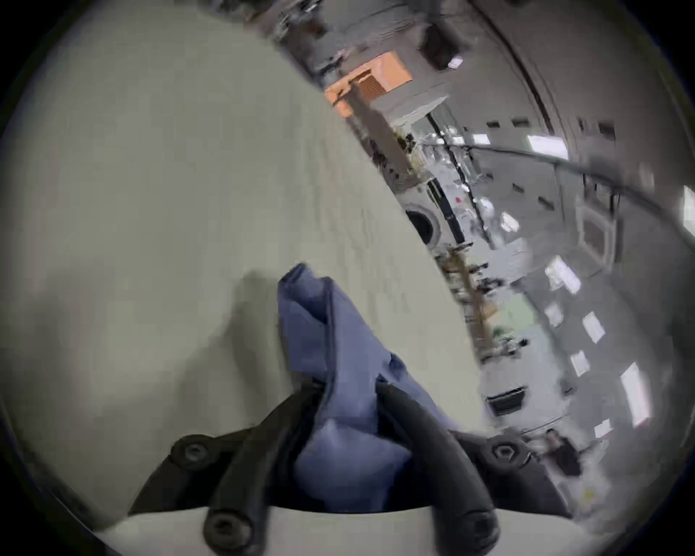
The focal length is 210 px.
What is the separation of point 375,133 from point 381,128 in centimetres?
8.3

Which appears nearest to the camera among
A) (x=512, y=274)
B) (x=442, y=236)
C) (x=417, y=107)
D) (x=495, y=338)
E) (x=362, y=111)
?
(x=362, y=111)

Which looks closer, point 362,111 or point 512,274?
point 362,111

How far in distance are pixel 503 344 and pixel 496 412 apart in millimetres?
3474

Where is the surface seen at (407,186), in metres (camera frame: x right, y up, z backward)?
(0.433, 0.676, -1.375)

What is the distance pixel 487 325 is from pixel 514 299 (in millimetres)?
4040

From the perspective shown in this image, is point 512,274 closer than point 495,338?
No

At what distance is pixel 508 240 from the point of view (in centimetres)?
594.2

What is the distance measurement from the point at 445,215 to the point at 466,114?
893.1 cm

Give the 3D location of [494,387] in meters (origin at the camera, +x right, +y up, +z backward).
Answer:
(3.313, -2.461, -3.474)

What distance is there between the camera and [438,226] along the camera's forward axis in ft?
4.675

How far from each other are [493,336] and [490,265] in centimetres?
331.9

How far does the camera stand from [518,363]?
10.428 ft

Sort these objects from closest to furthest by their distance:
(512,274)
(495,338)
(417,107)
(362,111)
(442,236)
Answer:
(362,111) → (442,236) → (495,338) → (417,107) → (512,274)

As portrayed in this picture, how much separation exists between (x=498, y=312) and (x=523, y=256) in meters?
2.498

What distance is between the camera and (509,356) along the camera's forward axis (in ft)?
10.062

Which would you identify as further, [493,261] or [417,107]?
[493,261]

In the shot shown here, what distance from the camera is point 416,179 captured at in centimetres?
133.6

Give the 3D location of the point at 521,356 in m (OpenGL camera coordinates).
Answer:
(3.612, -1.626, -3.102)

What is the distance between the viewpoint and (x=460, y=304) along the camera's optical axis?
4.377 metres

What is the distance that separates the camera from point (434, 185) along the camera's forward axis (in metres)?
1.259

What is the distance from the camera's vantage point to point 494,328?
142.06 inches

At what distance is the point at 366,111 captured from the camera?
3.604 ft
